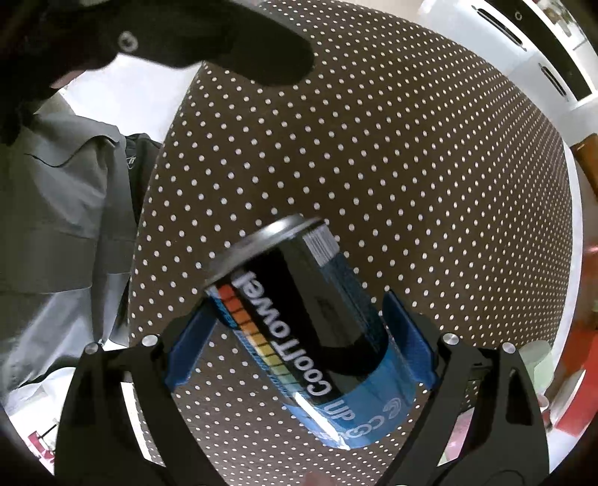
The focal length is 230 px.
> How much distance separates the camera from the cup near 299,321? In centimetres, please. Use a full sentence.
From the viewpoint of this photo, the cup near 299,321 is 7.5 centimetres away.
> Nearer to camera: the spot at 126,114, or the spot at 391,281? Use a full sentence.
From the camera's viewpoint, the closer of the spot at 126,114 and the spot at 391,281 is the spot at 391,281.
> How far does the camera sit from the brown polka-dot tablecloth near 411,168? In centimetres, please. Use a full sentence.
The photo places the brown polka-dot tablecloth near 411,168 at a depth of 14.8 centimetres.
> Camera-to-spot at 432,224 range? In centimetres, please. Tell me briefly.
The depth at the spot at 432,224 is 14.6 centimetres.
